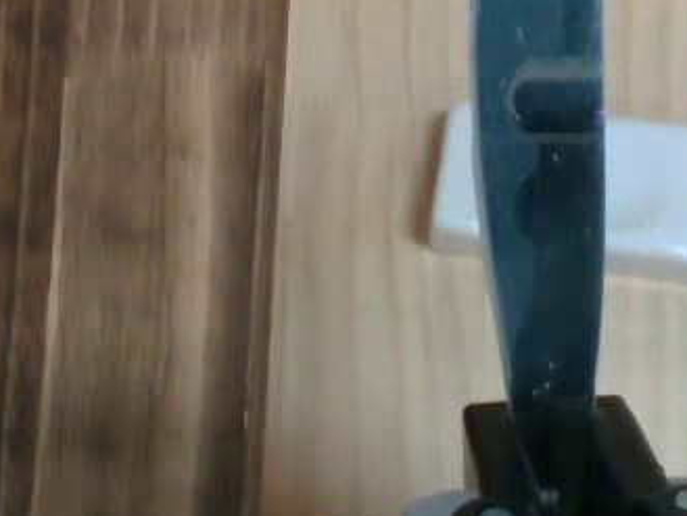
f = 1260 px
(1) Guess how far the knife at (541, 141) is from the lens. I need it in centimeters. Round it.
Solution: 17
(2) Which one is closer to the lens, the surface at (188, 212) or the surface at (485, 389), in this image?
Solution: surface at (188, 212)
(3) What's farther from the viewpoint: the surface at (665, 406) or the surface at (109, 487)?
Solution: surface at (665, 406)
(4) In this picture, how far from the camera is the surface at (635, 95), in centimeters? Round it.
Solution: 40
(5) Guess how far the surface at (124, 255) is from the lens. I need it in centimeters. Round it.
Solution: 29
(6) Please report the distance between the lens and the surface at (251, 374). I need it in centimeters. Round it.
Solution: 29
